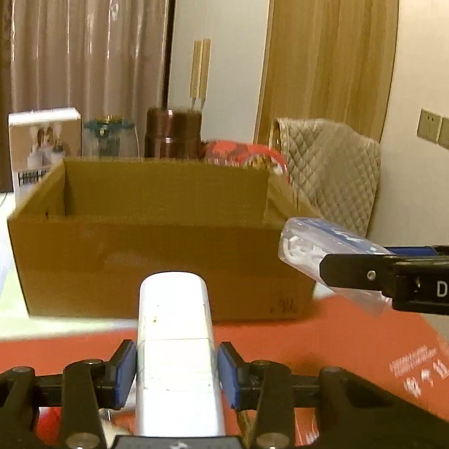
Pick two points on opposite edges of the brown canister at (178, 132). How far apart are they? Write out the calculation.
Real size ≈ 10.7 cm
Edges: (145, 132), (200, 133)
Apparent size = √((200 - 145)² + (133 - 132)²) = 55 px
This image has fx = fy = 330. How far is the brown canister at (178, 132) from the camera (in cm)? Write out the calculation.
Depth = focal length × real size / apparent size = 330 × 10.7 / 55 = 64.2 cm
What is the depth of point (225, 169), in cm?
48.9
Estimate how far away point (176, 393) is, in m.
0.135
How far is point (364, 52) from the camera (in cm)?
69.1
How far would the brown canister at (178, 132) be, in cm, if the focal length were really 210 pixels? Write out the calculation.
Depth = focal length × real size / apparent size = 210 × 10.7 / 55 = 40.9 cm
